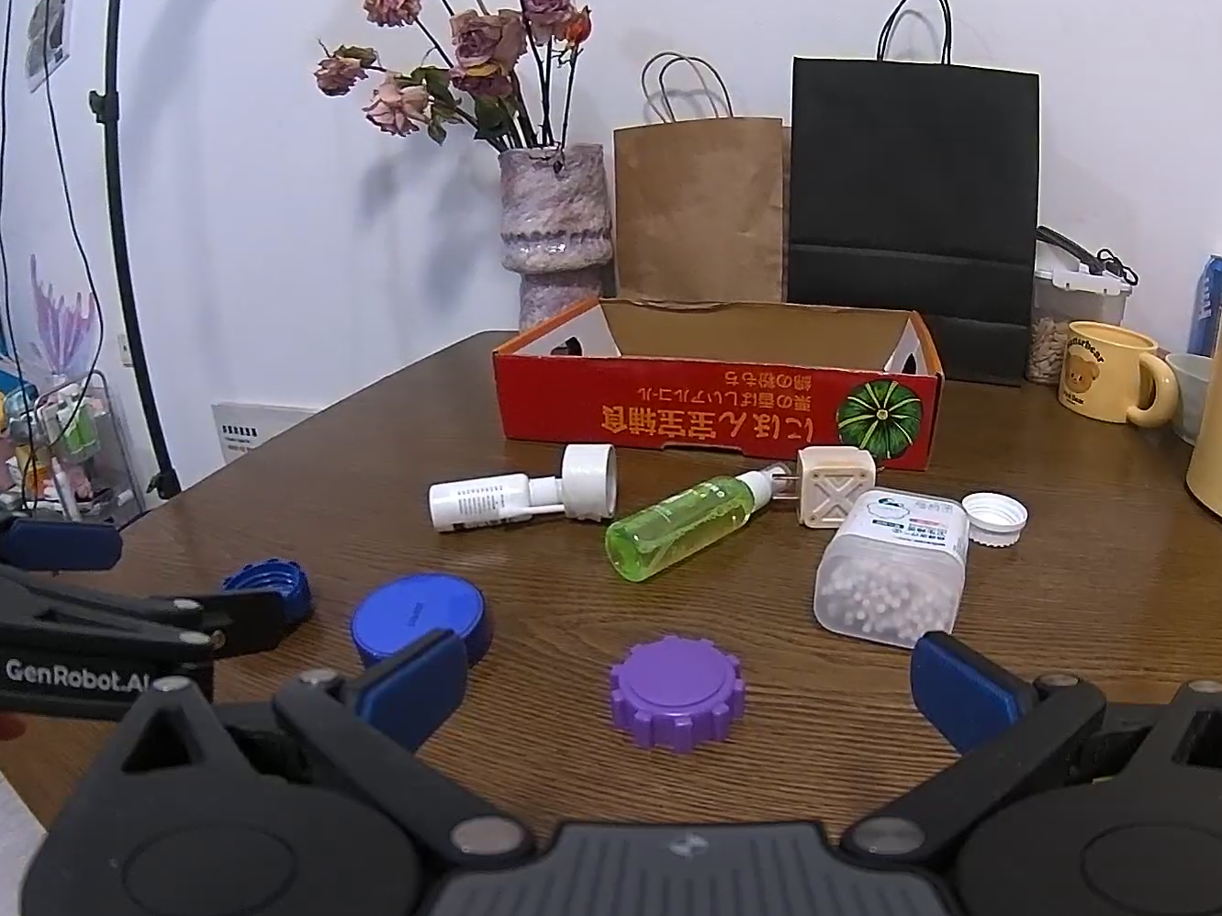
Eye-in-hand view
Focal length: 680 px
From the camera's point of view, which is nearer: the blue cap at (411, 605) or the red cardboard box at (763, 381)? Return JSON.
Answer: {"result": "blue cap"}
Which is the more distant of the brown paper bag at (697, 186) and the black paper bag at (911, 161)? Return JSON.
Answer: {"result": "brown paper bag"}
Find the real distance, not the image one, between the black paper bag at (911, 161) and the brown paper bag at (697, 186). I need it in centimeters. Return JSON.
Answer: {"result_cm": 24.3}
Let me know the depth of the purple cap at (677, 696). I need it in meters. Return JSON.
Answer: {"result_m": 0.251}
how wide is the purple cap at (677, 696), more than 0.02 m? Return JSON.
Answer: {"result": true}
